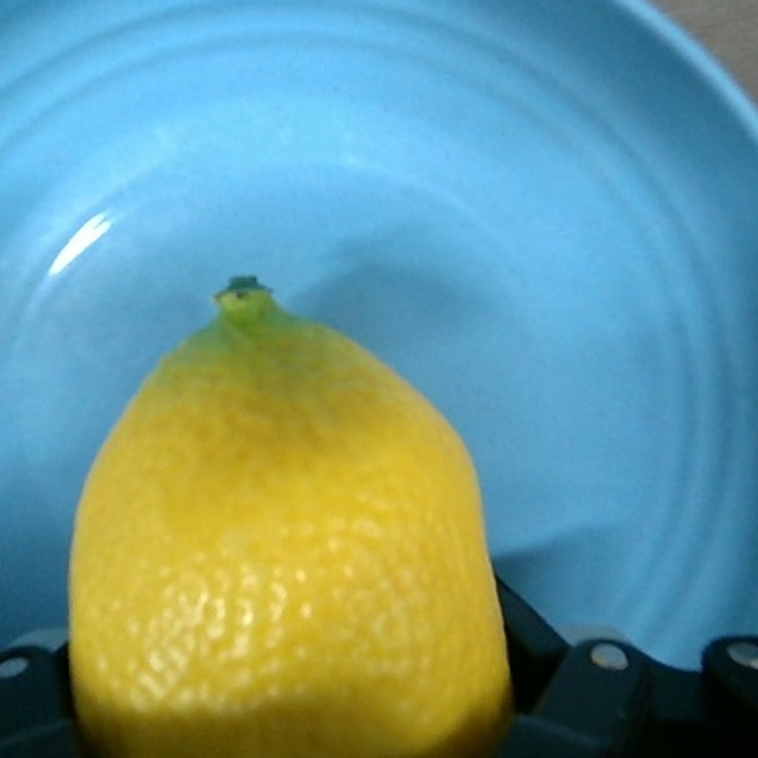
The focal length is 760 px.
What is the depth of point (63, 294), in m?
0.14
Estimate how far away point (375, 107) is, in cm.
13.0
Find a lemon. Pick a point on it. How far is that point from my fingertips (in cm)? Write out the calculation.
Where the fingertips would meet: at (330, 566), depth: about 16.4 cm
Lemon: at (282, 579), depth: about 8.5 cm
Ahead = object depth - fingertip depth = 8.5 - 16.4 = -7.9 cm
Right of the fingertips: about 0.0 cm
Down from the fingertips: about -2.7 cm
Straight-line distance = sqrt(ahead^2 + right^2 + down^2) = sqrt((-7.9)^2 + 0.0^2 + (-2.7)^2) = 8.3 cm
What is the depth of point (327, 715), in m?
0.08
